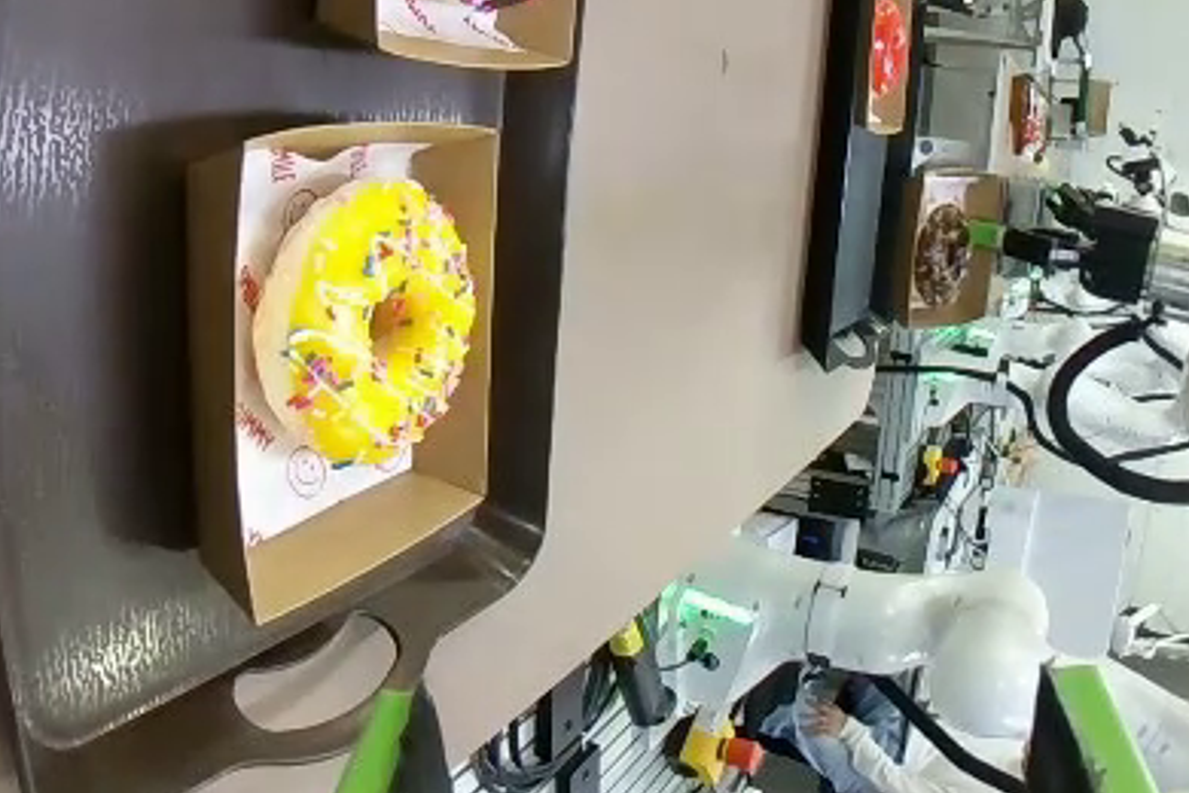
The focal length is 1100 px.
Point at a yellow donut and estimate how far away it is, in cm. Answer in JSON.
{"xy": [367, 312], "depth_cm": 33.3}
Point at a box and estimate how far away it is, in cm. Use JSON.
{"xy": [285, 571], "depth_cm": 33.4}
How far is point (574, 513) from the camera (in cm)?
58.3
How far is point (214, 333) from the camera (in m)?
0.295
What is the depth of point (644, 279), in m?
0.625
